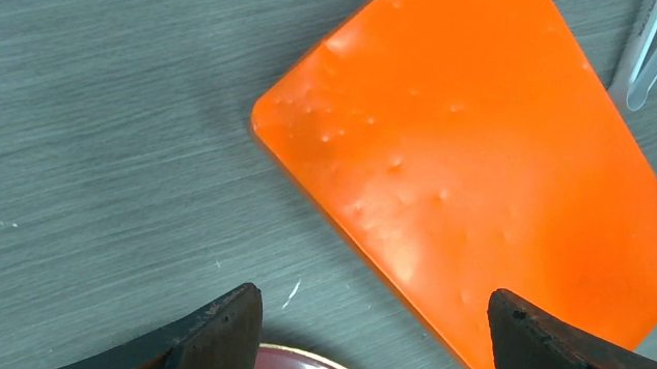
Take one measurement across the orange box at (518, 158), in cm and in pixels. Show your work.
Physical span ≈ 19.6 cm
Opposite edges: (381, 276), (602, 87)
Apparent span = √((602 - 381)² + (276 - 87)²) = 291 px
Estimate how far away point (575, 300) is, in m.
0.323
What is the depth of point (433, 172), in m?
0.275
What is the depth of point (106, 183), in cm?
28.3
